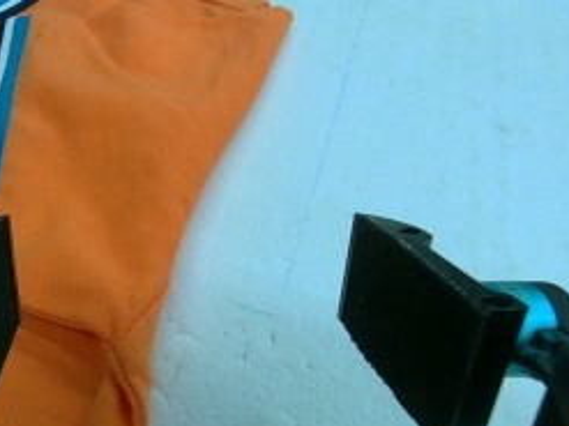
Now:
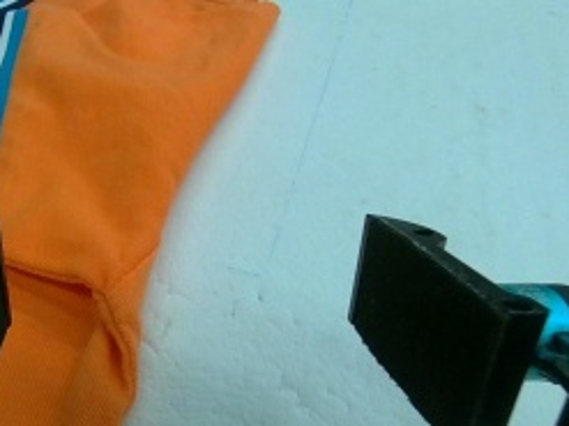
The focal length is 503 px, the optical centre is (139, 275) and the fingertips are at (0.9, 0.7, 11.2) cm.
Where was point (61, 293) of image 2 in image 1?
[68, 336]
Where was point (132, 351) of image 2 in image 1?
[142, 403]
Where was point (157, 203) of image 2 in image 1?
[167, 241]
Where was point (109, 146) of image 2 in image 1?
[116, 175]
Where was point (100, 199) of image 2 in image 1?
[107, 236]
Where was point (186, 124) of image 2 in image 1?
[196, 149]
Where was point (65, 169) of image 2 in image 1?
[71, 201]
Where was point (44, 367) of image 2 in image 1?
[53, 415]
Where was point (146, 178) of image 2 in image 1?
[154, 212]
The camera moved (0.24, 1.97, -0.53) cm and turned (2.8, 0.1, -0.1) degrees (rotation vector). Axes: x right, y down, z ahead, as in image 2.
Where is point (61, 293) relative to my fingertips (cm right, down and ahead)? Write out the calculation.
Same point in image 1: (68, 336)
Lens distortion: small
Without the rotation = (68, 336) rotated by (-2.8, -0.1, 0.1) degrees = (66, 361)
Parallax in y = 361 − 293 = 68 px
Pixels from centre = 361 − 275 = 86 px
Depth = (focal length × move down − pixels from centre × move ahead) ÷ parallax = (503 × 1.97 − 86 × (-0.53)) ÷ 68 = (990.91 − (-45.58)) ÷ 68 = 1036.49 ÷ 68 = 15.2 cm
Right of the camera = (x − centre x) × depth ÷ focal length = (61 − 139) × 15.2 ÷ 503 = -2.4 cm
Down from the camera = (y − centre y) × depth ÷ focal length = (293 − 275) × 15.2 ÷ 503 = 0.5 cm
Offset = (right, down, depth) − fingertips = (-2.4, 0.5, 15.2) − (0.9, 0.7, 11.2) = (-3.3, -0.2, 4.0) cm
If I closed now, would that point be between the fingertips? no
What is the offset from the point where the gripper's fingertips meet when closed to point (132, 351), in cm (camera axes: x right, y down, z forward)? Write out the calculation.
Same point in image 1: (142, 403)
Lens distortion: small
Without the rotation = (142, 403) rotated by (-2.8, -0.1, 0.1) degrees = (141, 430)
Parallax in y = 430 − 351 = 79 px
Pixels from centre = 430 − 275 = 155 px
Depth = (focal length × move down − pixels from centre × move ahead) ÷ parallax = (503 × 1.97 − 155 × (-0.53)) ÷ 79 = (990.91 − (-82.15)) ÷ 79 = 1073.06 ÷ 79 = 13.6 cm
Right of the camera = (x − centre x) × depth ÷ focal length = (132 − 139) × 13.6 ÷ 503 = -0.2 cm
Down from the camera = (y − centre y) × depth ÷ focal length = (351 − 275) × 13.6 ÷ 503 = 2.1 cm
Offset = (right, down, depth) − fingertips = (-0.2, 2.1, 13.6) − (0.9, 0.7, 11.2) = (-1.1, 1.4, 2.4) cm
If I closed now, would that point be between the fingertips? no
